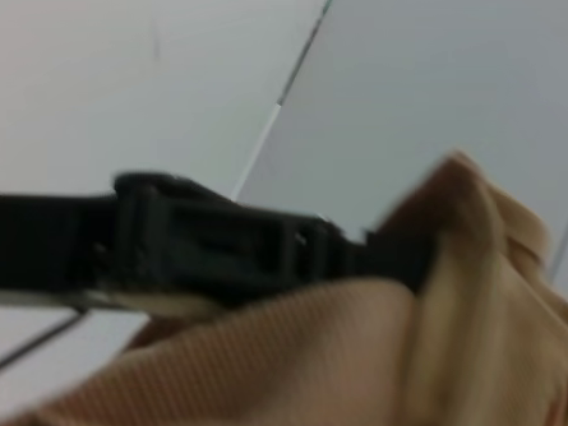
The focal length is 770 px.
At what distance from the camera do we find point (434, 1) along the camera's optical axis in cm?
81.4

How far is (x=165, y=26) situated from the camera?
0.81 metres

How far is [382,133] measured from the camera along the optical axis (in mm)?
784

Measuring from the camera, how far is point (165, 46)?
808mm

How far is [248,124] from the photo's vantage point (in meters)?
0.88

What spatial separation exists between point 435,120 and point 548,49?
0.12 m

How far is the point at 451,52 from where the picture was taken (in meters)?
0.77

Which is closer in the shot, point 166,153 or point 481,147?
point 481,147

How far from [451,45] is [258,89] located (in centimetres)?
23.0

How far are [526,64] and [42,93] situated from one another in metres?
0.45

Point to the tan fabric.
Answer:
[435,341]

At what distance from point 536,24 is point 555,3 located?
0.03m

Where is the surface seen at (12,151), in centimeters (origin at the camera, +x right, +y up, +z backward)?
(-24.7, 5.7, -73.2)

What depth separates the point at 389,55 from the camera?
0.82m

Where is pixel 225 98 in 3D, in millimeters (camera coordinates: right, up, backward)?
(-65, 126, -860)

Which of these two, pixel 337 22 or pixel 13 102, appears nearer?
pixel 13 102

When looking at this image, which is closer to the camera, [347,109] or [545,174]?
[545,174]

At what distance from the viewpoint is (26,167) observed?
0.74 meters
